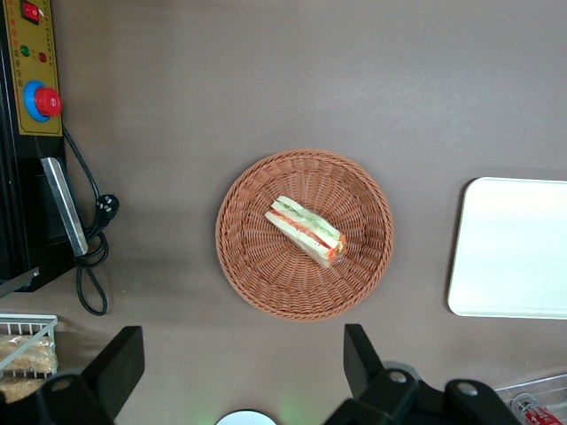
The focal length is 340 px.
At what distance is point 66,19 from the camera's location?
21.46 inches

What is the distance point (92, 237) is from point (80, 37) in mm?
330

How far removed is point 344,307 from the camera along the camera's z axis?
597mm

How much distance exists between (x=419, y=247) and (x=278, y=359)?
34.6 centimetres

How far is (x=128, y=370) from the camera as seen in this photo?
0.428 feet

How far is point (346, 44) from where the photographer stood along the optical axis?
1.842 ft

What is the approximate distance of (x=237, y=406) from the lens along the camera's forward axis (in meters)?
0.69

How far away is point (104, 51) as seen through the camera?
0.56m

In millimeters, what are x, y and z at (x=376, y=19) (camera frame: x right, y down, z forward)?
(148, -321, 555)

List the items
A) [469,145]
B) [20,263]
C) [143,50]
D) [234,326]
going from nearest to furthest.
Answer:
[20,263]
[143,50]
[469,145]
[234,326]

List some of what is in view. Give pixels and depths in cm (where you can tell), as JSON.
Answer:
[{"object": "tray", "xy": [514, 247], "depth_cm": 63.3}, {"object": "basket", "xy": [258, 266], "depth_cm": 61.9}, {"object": "cable", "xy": [92, 266]}, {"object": "sandwich", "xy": [305, 231], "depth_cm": 52.9}]

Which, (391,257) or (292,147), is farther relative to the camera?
(391,257)

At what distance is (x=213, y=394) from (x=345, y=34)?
710 mm

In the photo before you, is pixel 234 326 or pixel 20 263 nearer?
pixel 20 263

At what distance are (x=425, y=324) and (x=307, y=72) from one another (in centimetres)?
51.6

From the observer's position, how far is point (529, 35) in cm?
56.5

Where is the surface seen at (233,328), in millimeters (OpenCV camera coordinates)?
(-101, 214, 658)

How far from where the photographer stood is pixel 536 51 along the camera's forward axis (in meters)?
0.57
